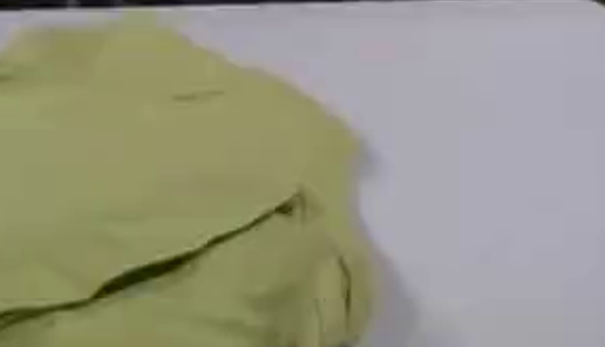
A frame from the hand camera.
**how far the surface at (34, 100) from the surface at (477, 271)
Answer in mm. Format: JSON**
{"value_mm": 270}

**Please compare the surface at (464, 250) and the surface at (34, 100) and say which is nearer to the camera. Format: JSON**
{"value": "surface at (464, 250)"}

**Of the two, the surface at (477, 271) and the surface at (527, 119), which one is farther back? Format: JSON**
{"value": "surface at (527, 119)"}

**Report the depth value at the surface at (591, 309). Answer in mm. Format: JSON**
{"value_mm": 233}

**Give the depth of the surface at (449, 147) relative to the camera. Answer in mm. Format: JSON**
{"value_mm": 333}

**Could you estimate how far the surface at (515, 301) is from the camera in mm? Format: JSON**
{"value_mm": 237}

